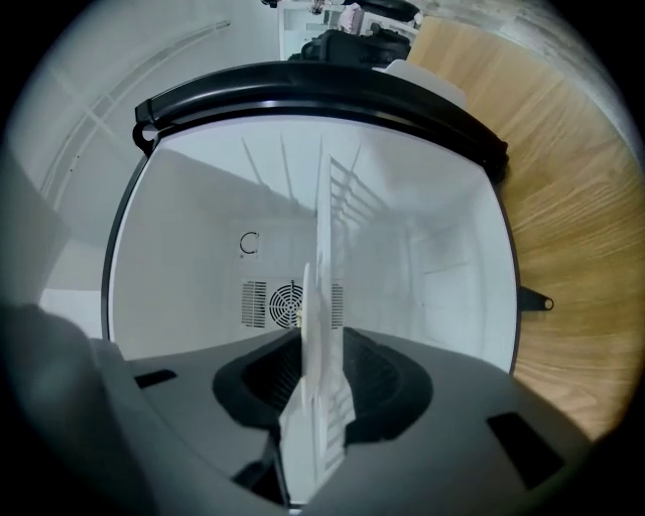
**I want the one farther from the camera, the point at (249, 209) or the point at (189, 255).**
point at (249, 209)

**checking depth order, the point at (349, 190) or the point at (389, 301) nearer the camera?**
point at (349, 190)

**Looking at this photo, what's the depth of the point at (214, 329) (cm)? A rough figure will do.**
21

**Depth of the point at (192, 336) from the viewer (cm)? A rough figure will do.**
16

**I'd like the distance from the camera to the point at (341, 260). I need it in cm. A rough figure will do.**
27

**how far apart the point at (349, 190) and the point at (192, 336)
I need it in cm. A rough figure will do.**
30

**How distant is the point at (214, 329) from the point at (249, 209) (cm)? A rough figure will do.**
21

